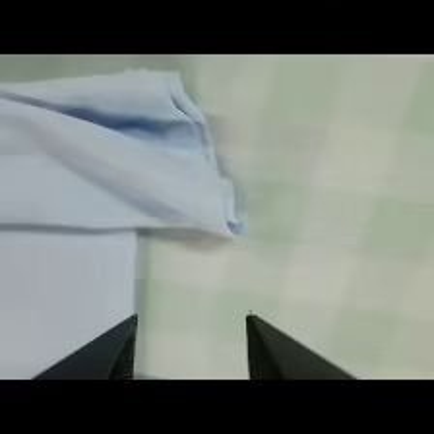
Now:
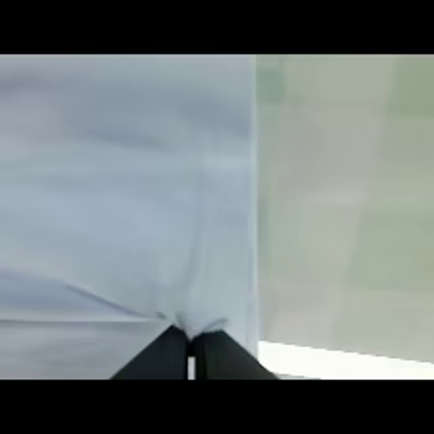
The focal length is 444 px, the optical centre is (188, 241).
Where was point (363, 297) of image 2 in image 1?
[382, 261]
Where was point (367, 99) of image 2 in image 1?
[389, 107]
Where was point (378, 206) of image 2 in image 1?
[395, 188]
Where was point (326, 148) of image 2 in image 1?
[357, 141]
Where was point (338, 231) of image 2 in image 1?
[364, 206]
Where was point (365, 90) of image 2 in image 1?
[387, 100]
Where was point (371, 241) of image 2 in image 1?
[389, 215]
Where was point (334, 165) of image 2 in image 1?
[363, 155]
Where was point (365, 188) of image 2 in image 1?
[385, 174]
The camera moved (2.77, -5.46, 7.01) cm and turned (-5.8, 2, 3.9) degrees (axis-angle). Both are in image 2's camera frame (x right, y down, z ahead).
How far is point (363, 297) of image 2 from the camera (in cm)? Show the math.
Match in image 1: (382, 261)
Lens distortion: small
Corrected for the turn = (382, 261) rotated by (5.8, -2, -3.9) degrees = (364, 204)
Disparity in y = 204 - 297 = -93 px
Pixels from centre = 204 - 241 = -37 px
Depth = (focal length × move down - pixels from centre × move ahead) / disparity = (444 × (-5.46) - (-37) × 7.01) / (-93) = (-2424.24 - (-259.37)) / (-93) = -2164.87 / (-93) = 23.3 cm
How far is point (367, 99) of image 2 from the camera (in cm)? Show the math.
Match in image 1: (389, 107)
Lens distortion: small
Corrected for the turn = (389, 107) rotated by (5.8, -2, -3.9) degrees = (367, 45)
Disparity in y = 45 - 99 = -54 px
Pixels from centre = 45 - 241 = -196 px
Depth = (focal length × move down - pixels from centre × move ahead) / disparity = (444 × (-5.46) - (-196) × 7.01) / (-54) = (-2424.24 - (-1373.96)) / (-54) = -1050.28 / (-54) = 19.4 cm
